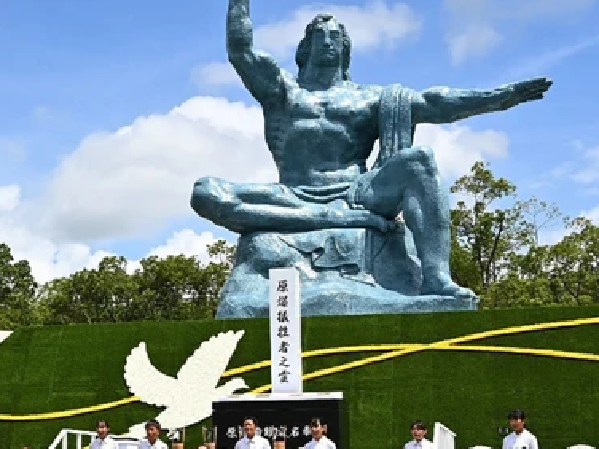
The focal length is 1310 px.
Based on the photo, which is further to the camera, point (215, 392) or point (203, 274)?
point (203, 274)

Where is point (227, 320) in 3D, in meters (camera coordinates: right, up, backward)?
(-1.27, -1.68, -22.77)

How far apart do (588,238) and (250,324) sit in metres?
24.7

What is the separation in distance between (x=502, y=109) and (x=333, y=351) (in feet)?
19.1

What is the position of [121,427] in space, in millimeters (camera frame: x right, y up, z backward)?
(-2902, -3324, -21158)

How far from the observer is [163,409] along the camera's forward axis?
69.9 feet

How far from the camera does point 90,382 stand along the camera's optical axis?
22163 mm

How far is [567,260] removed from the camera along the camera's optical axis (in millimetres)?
44425

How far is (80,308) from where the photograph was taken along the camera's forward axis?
44.0 meters

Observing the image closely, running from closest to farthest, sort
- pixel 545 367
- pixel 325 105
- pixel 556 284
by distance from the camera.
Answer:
pixel 545 367
pixel 325 105
pixel 556 284

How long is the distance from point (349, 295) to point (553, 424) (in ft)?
16.0

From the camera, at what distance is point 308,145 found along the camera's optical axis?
82.3 feet

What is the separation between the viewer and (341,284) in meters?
23.7

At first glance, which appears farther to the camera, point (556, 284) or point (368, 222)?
point (556, 284)

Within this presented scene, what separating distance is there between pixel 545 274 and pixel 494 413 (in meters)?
25.0

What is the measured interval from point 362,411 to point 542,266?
25343 millimetres

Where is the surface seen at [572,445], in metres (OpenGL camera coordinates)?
(4.04, -3.28, -19.67)

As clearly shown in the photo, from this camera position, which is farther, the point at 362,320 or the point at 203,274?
the point at 203,274

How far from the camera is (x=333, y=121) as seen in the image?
990 inches

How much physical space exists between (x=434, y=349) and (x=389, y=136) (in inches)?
198

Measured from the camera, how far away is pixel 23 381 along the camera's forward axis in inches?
886

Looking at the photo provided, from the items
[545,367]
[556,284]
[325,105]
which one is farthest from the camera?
[556,284]

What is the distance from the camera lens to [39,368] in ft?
74.4
